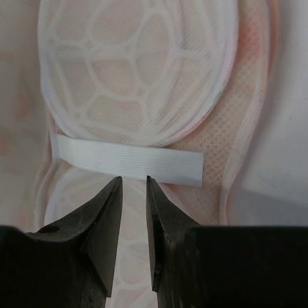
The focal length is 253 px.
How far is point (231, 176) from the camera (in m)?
0.160
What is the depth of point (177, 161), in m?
0.164
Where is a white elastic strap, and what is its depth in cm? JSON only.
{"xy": [128, 163], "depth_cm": 17.7}
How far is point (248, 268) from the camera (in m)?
0.031
